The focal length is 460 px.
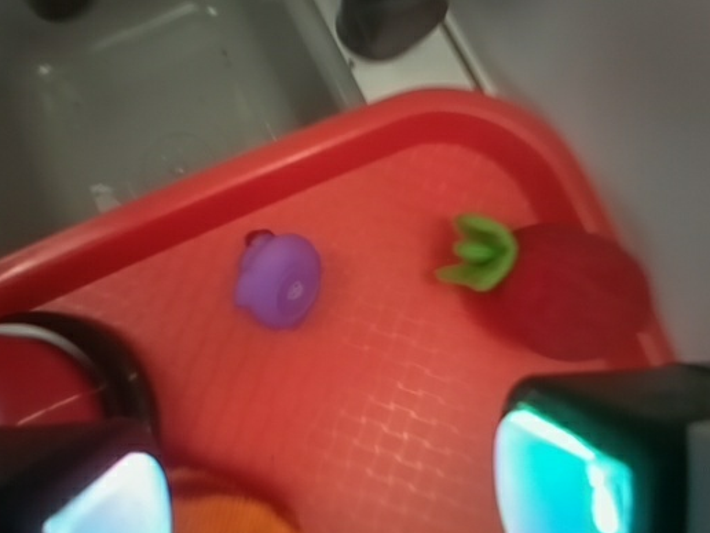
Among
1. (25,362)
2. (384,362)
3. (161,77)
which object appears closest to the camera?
(25,362)

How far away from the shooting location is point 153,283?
162 millimetres

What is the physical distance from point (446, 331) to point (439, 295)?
0.044 feet

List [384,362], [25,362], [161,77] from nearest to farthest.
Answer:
[25,362] → [384,362] → [161,77]

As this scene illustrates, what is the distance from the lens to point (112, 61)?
24.6 centimetres

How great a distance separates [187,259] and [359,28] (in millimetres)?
113

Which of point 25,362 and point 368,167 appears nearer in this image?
point 25,362

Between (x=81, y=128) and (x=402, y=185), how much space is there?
0.18 metres

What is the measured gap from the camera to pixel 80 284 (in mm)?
158

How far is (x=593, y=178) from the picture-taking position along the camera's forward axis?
0.577 feet

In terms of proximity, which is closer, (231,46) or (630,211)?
(630,211)

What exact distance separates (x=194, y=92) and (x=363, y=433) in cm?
20.0

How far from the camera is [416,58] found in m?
0.20

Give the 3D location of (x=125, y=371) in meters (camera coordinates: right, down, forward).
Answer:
(-0.077, 0.035, 0.147)

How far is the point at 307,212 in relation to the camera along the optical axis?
0.565 feet

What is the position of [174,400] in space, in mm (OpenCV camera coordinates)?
(-64, 47, 155)

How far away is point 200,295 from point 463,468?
11.3 cm

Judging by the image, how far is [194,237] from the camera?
166 mm

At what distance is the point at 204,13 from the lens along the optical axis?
0.826 feet

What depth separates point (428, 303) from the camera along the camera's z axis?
170 millimetres

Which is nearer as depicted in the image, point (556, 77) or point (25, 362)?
point (25, 362)

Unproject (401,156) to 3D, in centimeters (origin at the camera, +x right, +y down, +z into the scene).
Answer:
(1.8, -4.3, 18.0)

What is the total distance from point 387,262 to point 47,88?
0.21 meters
